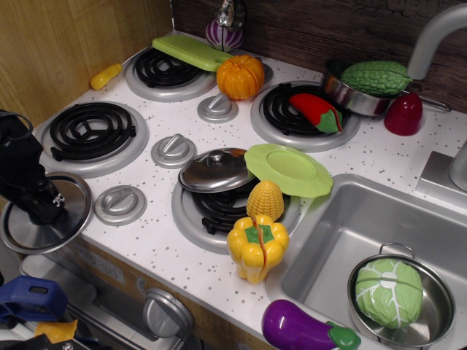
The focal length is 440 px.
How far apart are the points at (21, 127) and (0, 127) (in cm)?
1.7
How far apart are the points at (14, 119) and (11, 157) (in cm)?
3.4
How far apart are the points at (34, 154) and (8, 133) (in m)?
0.04
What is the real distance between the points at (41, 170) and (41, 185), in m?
0.02
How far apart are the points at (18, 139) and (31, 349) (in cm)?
20.0
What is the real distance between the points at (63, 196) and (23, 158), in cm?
4.9
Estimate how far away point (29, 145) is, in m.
0.41
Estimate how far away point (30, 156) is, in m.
0.41
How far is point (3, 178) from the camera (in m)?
0.40
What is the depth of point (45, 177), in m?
0.40
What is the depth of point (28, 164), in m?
0.41
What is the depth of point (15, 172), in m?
0.40
